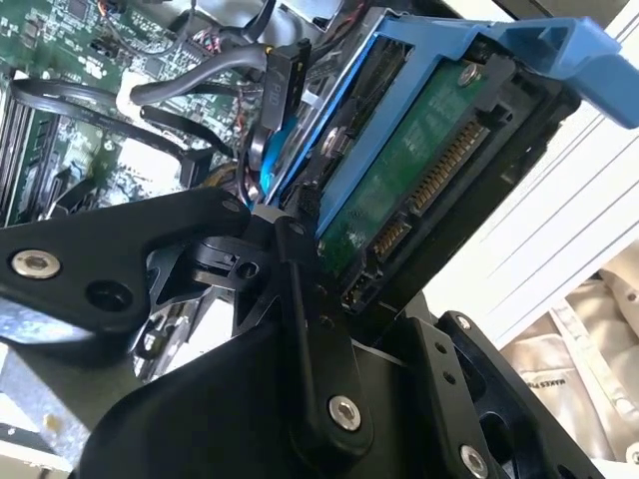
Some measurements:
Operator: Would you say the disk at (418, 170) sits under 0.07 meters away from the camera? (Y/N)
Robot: N
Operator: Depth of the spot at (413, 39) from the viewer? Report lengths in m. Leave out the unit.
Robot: 0.123
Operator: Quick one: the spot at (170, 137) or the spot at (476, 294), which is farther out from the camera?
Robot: spot at (476, 294)
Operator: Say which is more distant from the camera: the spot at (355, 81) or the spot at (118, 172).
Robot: spot at (118, 172)
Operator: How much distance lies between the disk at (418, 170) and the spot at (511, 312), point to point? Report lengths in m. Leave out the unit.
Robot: 0.422
